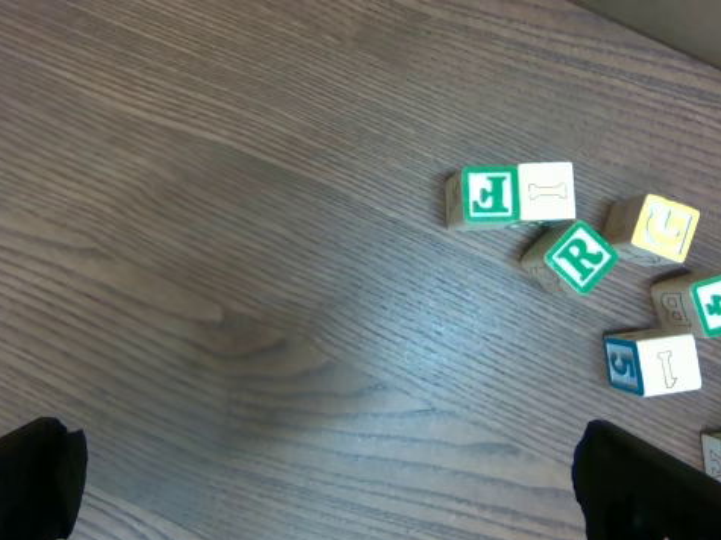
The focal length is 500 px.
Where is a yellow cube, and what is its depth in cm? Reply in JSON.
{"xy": [651, 225], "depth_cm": 25.8}
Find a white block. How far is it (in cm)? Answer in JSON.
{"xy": [651, 355], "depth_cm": 25.4}
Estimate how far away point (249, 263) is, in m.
0.28
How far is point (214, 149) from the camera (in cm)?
28.8
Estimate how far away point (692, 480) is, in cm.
6.9
